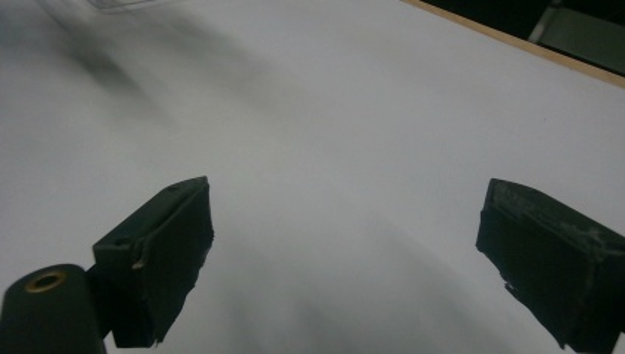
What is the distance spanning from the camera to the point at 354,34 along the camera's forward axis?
0.340 m

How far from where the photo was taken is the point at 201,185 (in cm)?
8.6

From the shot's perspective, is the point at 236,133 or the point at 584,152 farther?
the point at 584,152

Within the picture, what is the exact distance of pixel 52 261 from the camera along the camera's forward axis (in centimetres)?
14.4

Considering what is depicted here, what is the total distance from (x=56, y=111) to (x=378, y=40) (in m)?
0.288

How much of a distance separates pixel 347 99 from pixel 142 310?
220 millimetres

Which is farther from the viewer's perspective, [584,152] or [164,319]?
[584,152]

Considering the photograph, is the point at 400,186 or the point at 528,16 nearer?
the point at 400,186

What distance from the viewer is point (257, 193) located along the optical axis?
0.182 m

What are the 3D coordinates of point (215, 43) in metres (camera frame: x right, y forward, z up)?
(-0.089, 0.297, 0.124)

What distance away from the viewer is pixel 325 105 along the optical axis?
24.6 centimetres

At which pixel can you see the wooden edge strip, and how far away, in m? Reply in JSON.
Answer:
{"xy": [516, 43], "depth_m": 0.371}

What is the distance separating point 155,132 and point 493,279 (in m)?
0.214

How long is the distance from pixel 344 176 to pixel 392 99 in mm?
101

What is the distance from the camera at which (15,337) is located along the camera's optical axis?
0.048 metres

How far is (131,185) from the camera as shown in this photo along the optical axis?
178 millimetres

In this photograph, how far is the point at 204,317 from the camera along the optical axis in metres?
0.135

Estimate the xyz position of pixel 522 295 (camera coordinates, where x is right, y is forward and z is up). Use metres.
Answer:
(0.051, 0.077, -0.029)
